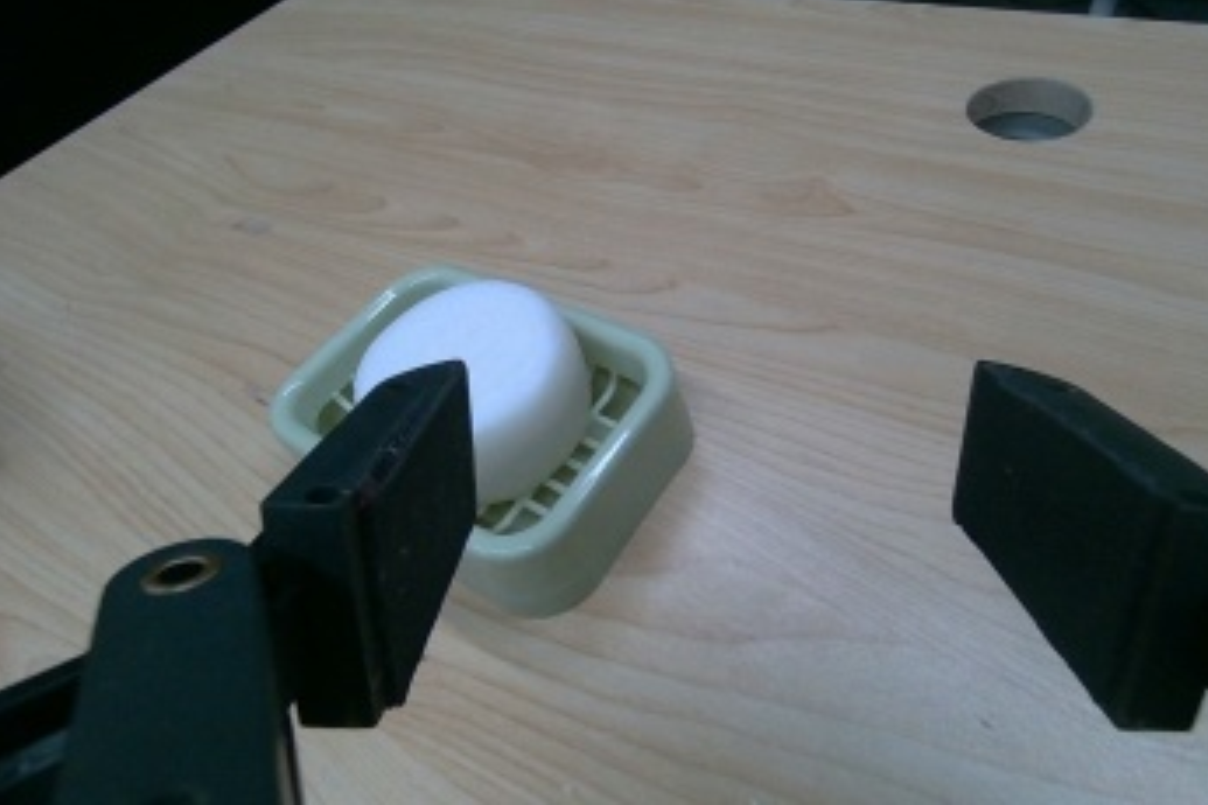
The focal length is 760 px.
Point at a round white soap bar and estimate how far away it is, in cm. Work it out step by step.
Pixel: (488, 323)
Edge pixels: (410, 311), (569, 452)
Size in the image = √((569 - 410)² + (452 - 311)²) = 213 px
Physical size ≈ 6.6 cm
Depth = focal length · physical size / size in the image = 760 · 6.6 / 213 = 23.5 cm
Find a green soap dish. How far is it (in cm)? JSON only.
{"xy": [547, 537], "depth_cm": 19.6}
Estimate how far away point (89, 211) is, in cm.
42.5
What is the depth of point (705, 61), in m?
0.402
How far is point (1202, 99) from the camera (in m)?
0.309
